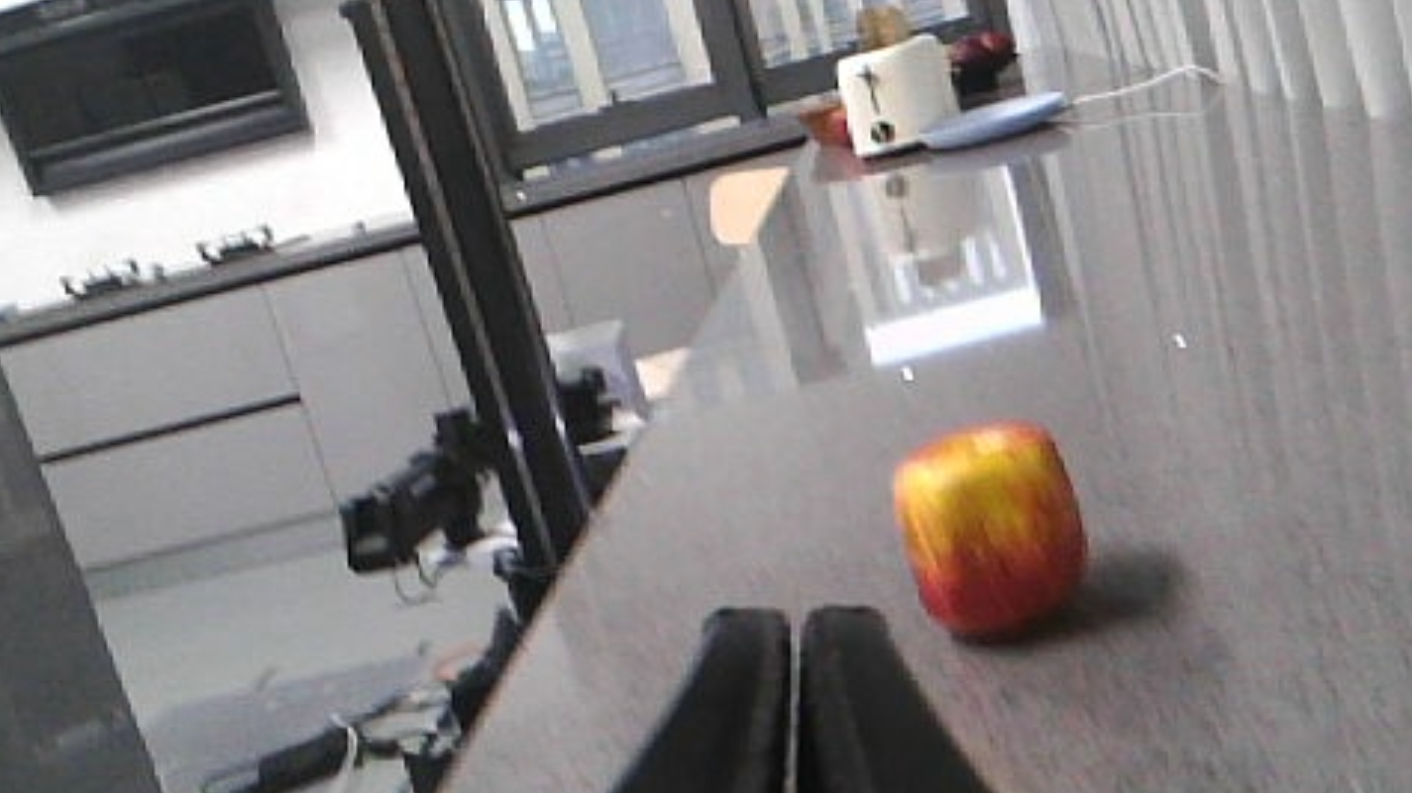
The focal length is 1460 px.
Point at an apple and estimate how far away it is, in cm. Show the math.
Pixel: (982, 500)
Opposite edges: (959, 430), (1024, 625)
Apparent size = √((1024 - 959)² + (625 - 430)²) = 206 px
Physical size ≈ 7.2 cm
Distance = focal length × physical size / apparent size = 1460 × 7.2 / 206 = 51.0 cm
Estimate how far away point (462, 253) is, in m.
2.138
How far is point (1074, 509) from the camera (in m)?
0.512
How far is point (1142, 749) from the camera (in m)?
0.425
